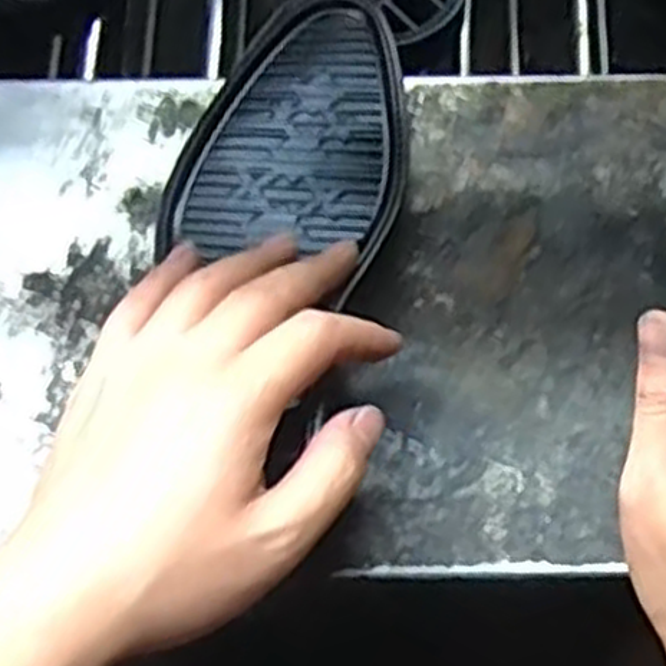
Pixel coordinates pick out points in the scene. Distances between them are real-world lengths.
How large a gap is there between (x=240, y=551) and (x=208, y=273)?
0.113 meters

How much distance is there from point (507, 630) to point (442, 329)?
60.7 centimetres

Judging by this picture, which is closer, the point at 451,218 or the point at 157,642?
the point at 157,642

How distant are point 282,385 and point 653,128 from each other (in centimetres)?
23.1

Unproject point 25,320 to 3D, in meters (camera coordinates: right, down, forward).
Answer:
(-0.134, -0.005, 0.482)

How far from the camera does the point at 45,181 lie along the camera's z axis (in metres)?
0.503

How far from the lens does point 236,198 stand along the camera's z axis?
0.469 m

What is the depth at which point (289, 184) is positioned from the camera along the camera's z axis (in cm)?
47.1

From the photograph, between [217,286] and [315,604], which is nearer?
[217,286]

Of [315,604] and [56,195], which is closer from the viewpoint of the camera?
[56,195]

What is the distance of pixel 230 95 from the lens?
0.488m

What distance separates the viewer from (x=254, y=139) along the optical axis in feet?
1.572

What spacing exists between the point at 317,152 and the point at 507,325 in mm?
115

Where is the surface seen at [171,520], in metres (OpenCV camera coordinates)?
(-0.051, 0.060, 0.340)

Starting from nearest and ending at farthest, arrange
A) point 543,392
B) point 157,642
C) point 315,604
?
point 157,642 → point 543,392 → point 315,604

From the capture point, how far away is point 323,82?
0.488 m

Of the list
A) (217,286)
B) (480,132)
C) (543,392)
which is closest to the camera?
(217,286)

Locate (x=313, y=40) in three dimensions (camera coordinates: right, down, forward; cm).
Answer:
(-0.8, -13.4, 49.5)

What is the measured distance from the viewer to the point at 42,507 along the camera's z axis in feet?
1.193

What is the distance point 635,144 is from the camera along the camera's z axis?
475 mm

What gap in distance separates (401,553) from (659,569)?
0.108m

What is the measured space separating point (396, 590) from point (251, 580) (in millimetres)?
642

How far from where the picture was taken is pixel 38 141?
1.671ft
